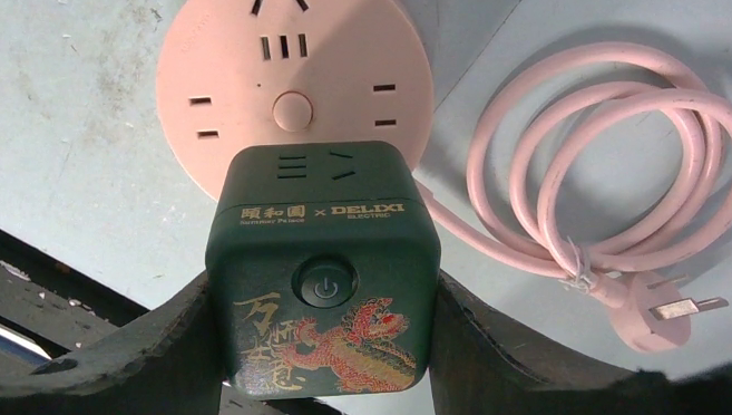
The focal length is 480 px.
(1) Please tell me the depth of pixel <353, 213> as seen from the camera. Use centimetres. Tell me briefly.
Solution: About 11.4 centimeters from the camera.
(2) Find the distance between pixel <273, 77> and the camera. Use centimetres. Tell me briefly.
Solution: Pixel <273, 77> sits about 16.4 centimeters away.
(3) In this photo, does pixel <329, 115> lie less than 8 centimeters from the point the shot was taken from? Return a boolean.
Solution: False
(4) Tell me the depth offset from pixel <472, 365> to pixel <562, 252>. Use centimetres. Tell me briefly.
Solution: Pixel <562, 252> sits 11.3 centimeters further back.
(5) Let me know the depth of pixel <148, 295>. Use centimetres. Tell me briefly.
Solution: The camera is 25.2 centimeters from pixel <148, 295>.
